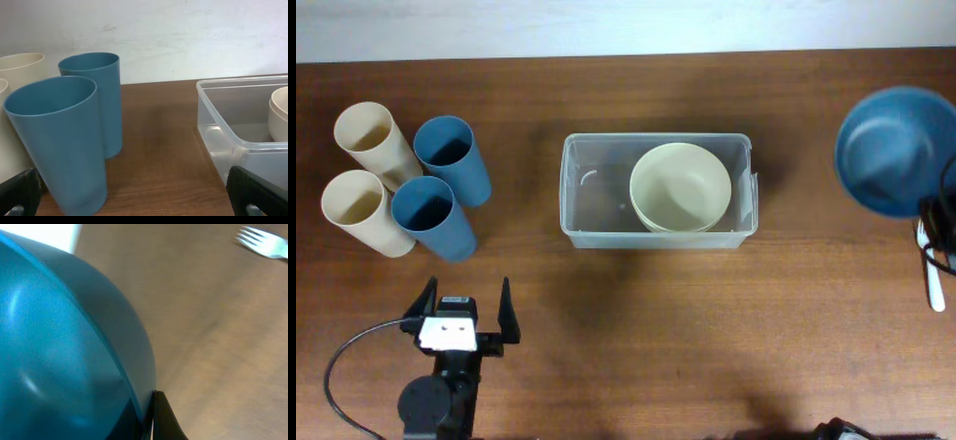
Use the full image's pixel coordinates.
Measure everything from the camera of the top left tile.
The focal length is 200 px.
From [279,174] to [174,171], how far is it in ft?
0.46

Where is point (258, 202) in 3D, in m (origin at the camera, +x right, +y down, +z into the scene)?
(0.044, 0.036, 0.075)

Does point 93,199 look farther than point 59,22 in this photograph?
No

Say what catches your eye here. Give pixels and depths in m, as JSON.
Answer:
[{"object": "container", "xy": [226, 144], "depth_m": 0.255}]

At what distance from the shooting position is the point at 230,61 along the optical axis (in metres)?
0.63

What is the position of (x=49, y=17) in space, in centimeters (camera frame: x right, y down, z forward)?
(-26.6, -25.4, 53.4)

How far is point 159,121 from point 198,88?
0.13 meters

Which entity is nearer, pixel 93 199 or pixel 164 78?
pixel 93 199

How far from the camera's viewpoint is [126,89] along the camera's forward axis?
1.955 ft

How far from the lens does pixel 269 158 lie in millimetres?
232

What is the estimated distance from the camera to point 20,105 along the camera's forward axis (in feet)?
0.69

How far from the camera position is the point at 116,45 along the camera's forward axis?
0.58m

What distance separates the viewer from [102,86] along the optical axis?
27.5cm

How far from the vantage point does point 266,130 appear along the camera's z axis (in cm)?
39.5

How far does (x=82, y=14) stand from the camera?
0.54m

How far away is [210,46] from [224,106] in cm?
28.3

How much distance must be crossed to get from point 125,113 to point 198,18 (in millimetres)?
348

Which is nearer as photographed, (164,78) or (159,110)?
(159,110)
